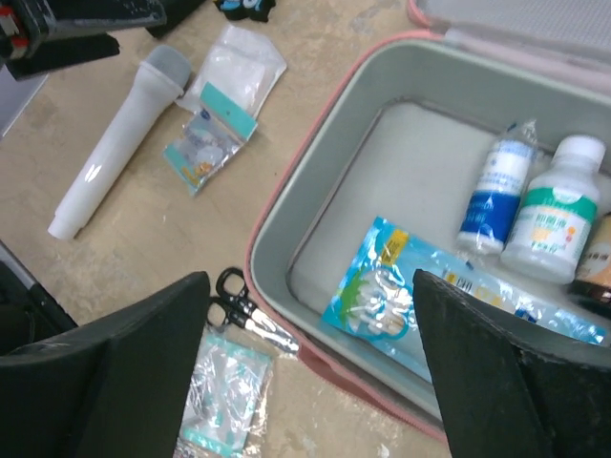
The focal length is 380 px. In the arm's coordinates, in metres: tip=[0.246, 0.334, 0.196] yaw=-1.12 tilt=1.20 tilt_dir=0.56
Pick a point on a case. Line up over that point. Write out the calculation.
Case: pixel (393, 148)
Where the gripper would land: (366, 314)
Offset right in the image ~ 0.029 m
Offset up in the image ~ 0.143 m
Image right, in the arm's axes = (cos(yaw), sin(yaw)) = (cos(-1.12), sin(-1.12)) = (0.436, -0.900)
Image up, in the arm's axes = (-sin(yaw), cos(yaw)) = (0.900, 0.436)
Move = offset right * image right + offset up * image up = 0.029 * (0.436, -0.900) + 0.143 * (0.900, 0.436) = (0.141, 0.036) m
New position = tip + move = (0.246, 0.334) + (0.141, 0.036) = (0.387, 0.370) m
Length of the move = sqrt(0.141**2 + 0.036**2) = 0.146 m
Lined up before moving (within 0.02 m)? 0.146 >= 0.02, so no
